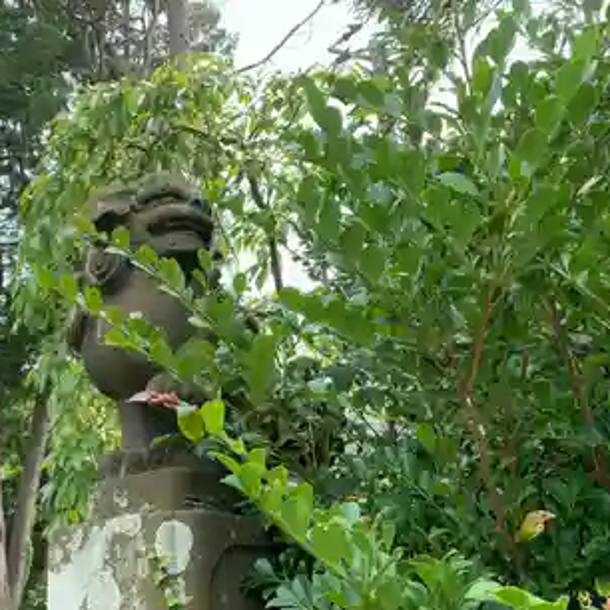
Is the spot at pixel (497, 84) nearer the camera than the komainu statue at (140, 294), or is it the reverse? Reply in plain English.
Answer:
The spot at pixel (497, 84), it seems.
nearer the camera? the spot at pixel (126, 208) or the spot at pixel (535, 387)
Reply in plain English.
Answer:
The spot at pixel (535, 387) is closer.
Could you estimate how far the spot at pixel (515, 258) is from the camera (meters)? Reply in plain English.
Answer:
About 2.50 metres.
